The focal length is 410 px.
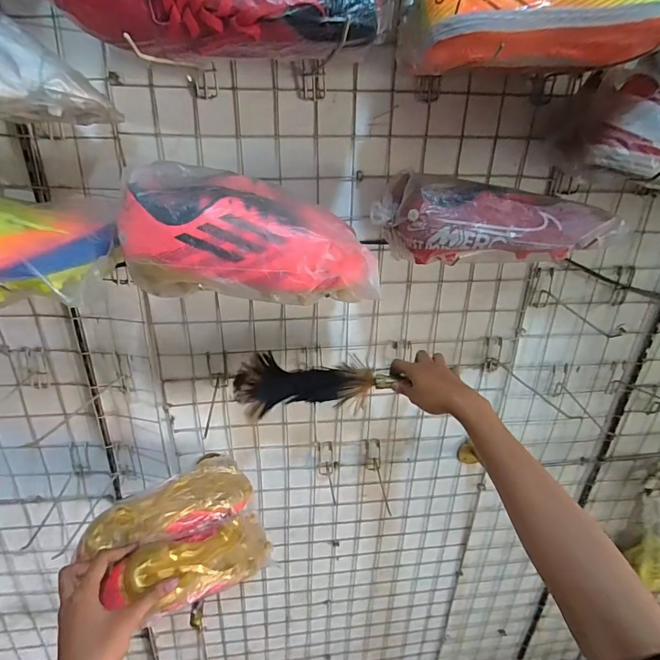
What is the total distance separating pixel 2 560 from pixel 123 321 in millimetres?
588

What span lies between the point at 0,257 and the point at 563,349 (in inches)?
31.71

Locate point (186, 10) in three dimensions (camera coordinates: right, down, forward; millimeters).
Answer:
(-117, -258, 324)

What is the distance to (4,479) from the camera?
682 millimetres

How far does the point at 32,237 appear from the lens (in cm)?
36.8

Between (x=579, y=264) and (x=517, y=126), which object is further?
(x=579, y=264)

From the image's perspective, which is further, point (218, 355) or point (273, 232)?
point (218, 355)

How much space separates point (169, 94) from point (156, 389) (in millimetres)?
418

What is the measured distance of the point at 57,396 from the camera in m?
0.63

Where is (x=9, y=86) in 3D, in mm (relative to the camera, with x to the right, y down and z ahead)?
(-269, -204, 330)

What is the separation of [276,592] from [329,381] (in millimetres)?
616

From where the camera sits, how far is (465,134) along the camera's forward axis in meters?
0.56

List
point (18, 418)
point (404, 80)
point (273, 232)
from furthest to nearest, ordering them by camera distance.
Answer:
point (18, 418) → point (404, 80) → point (273, 232)

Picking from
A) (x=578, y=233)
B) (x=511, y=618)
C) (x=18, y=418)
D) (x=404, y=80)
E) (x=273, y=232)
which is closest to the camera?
(x=273, y=232)

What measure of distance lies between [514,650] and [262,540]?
99.0 centimetres

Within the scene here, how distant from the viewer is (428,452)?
798mm

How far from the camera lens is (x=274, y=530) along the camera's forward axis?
32.50 inches

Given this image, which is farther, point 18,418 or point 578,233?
point 18,418

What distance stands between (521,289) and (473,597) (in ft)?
2.58

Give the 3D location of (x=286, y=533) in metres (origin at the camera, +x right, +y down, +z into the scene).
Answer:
(-0.093, 0.420, 0.834)

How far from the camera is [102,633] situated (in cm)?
37.9

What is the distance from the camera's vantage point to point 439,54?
1.294ft

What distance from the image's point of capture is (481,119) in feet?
1.81
